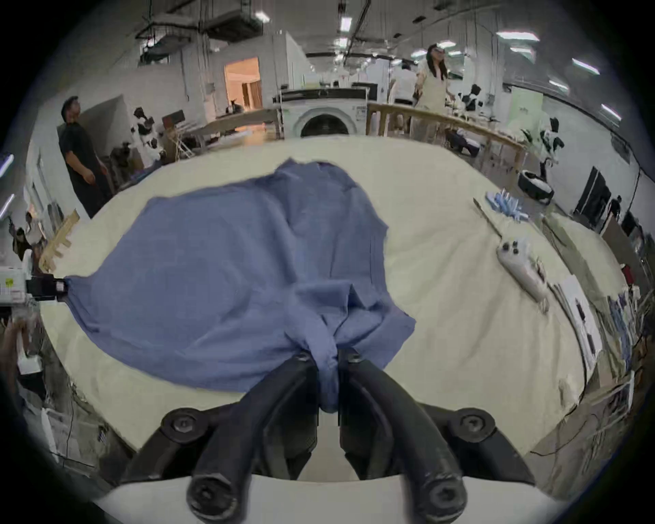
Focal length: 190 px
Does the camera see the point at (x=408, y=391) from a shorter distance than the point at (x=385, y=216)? yes
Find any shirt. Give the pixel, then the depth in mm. (x=231, y=265), 234 millimetres
